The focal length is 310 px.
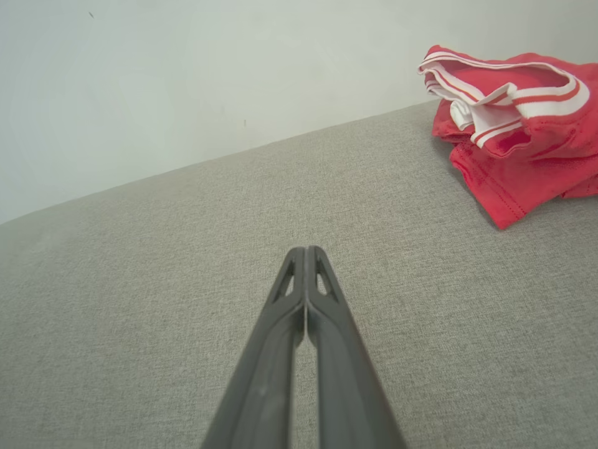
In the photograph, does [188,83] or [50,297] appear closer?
[50,297]

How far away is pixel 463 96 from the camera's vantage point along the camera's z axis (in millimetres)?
237

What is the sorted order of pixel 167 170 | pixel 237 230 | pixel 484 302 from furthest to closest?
pixel 167 170
pixel 237 230
pixel 484 302

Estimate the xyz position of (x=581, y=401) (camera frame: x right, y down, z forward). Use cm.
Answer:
(12.8, 8.0, 11.9)

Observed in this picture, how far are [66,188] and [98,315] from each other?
623mm

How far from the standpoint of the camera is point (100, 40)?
1.854 feet

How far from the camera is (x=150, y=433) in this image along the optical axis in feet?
0.542

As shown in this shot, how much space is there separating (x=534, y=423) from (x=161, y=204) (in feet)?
1.255

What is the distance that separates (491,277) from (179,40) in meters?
0.619

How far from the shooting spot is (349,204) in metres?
0.259

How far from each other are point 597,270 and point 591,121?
84mm

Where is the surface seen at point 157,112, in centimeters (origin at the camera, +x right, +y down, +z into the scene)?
(-27.7, -22.0, 62.9)

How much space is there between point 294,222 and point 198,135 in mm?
476

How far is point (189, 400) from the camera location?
0.564ft

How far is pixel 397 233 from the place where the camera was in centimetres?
21.9

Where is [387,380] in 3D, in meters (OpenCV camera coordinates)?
(0.046, 0.081, 0.150)

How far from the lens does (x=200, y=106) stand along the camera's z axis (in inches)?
24.51

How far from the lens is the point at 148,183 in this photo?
1.492ft

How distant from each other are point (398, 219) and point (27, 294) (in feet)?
1.155

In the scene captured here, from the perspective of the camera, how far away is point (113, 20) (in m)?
0.549

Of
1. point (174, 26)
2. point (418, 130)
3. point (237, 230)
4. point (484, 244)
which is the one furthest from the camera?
point (174, 26)

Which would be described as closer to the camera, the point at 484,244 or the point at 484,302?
the point at 484,302
